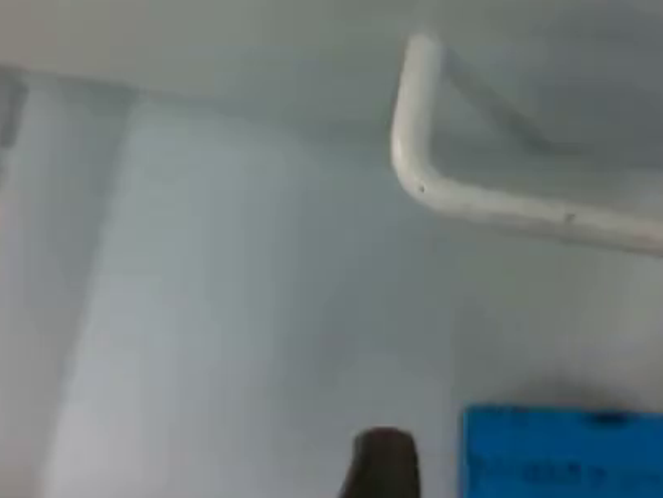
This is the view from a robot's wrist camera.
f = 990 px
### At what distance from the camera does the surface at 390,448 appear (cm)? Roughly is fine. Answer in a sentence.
From where the picture was taken, the surface at 390,448 is about 11 cm away.

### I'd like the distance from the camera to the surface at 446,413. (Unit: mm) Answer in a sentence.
Along the camera's viewing axis, the surface at 446,413 is 262 mm out.

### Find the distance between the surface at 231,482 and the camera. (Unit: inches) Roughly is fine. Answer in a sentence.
The surface at 231,482 lies at roughly 11 in from the camera.

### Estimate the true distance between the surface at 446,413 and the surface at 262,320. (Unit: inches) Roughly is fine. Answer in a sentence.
The real-world distance between the surface at 446,413 and the surface at 262,320 is approximately 2 in.

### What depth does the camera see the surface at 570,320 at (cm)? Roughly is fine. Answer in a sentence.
Along the camera's viewing axis, the surface at 570,320 is 26 cm out.

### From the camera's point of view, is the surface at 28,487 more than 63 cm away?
nope

